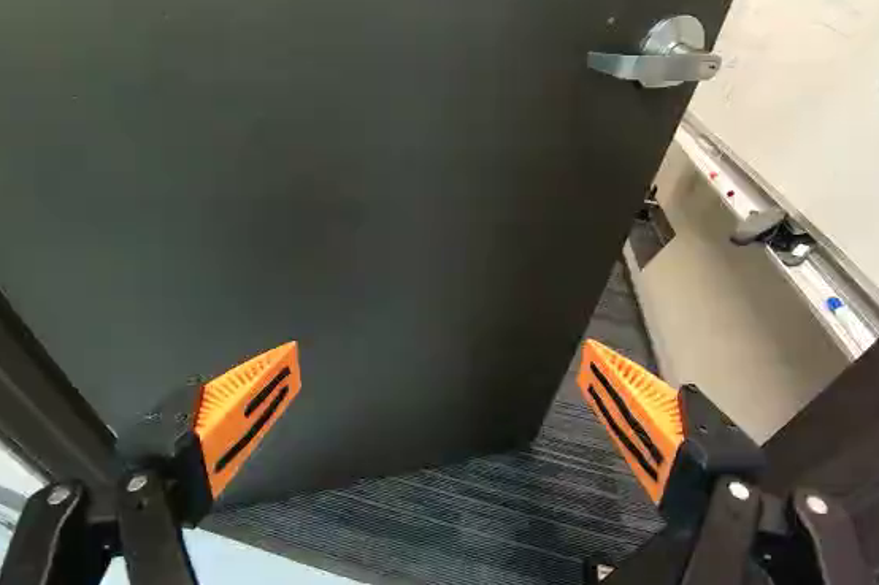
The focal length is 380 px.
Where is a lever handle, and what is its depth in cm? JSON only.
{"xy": [660, 57], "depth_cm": 45.2}
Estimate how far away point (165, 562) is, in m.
0.08
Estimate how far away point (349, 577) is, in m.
0.85
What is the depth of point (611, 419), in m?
0.15
